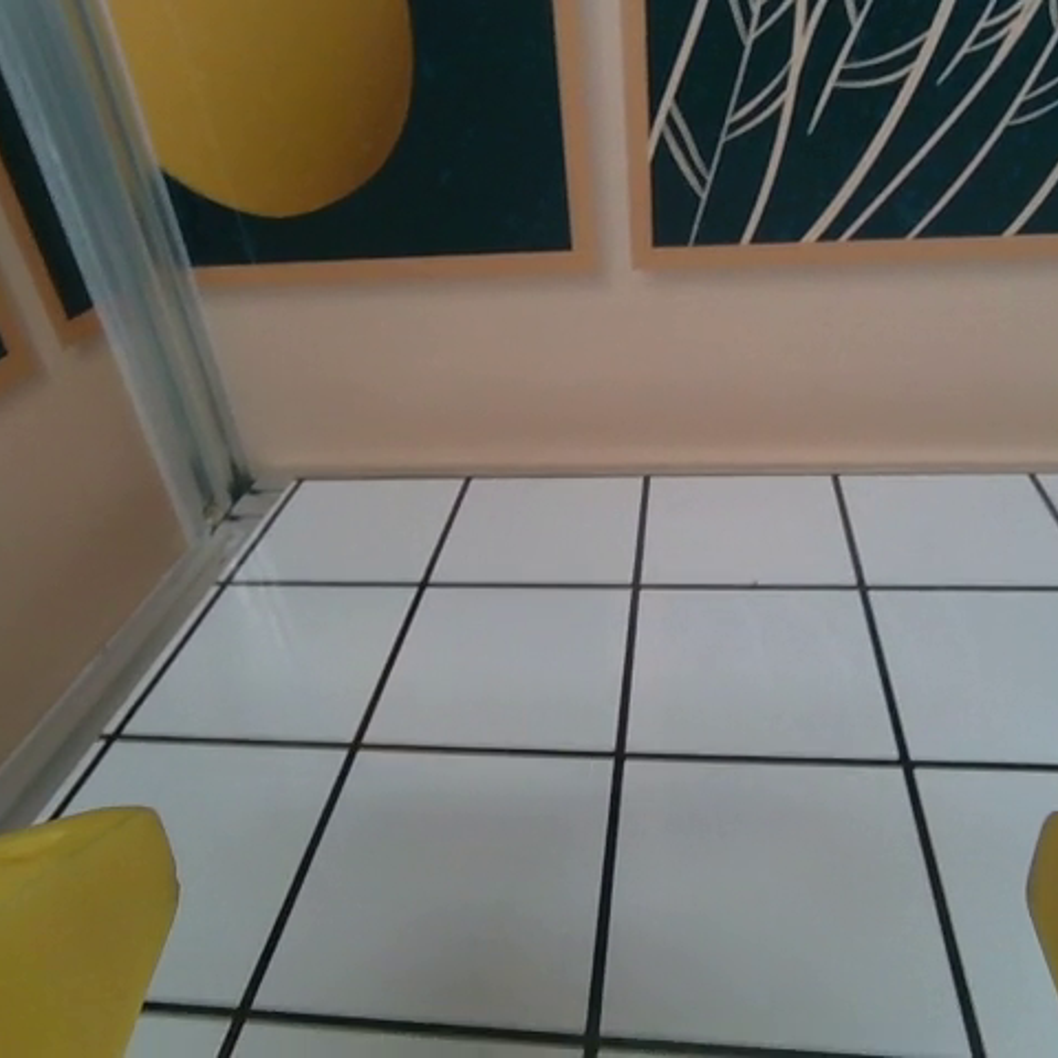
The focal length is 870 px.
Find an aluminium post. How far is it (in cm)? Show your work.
Position in the image: (142, 265)
Opposite edges: (82, 275), (180, 236)
Apparent size = sqrt((180 - 82)^2 + (275 - 236)^2) = 105 px
Physical size: about 5.5 cm
Distance from the camera = focal length * physical size / apparent size = 870 * 5.5 / 105 = 45.6 cm
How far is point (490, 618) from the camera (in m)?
0.386
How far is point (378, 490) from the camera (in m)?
0.488
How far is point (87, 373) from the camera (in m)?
0.453
